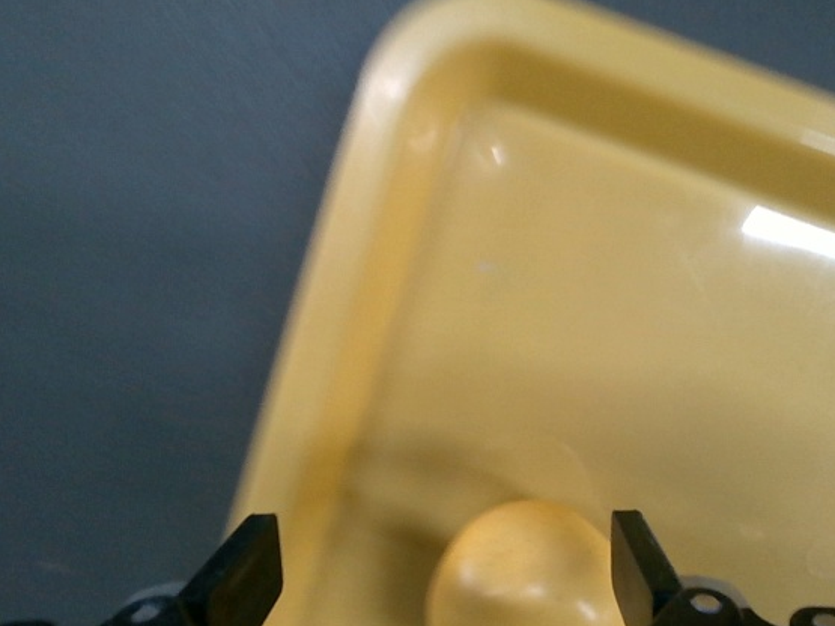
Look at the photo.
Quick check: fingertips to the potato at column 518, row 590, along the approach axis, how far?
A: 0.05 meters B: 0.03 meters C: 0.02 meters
C
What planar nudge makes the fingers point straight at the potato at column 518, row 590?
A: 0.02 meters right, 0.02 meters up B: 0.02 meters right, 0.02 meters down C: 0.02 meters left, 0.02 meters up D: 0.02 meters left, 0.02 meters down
B
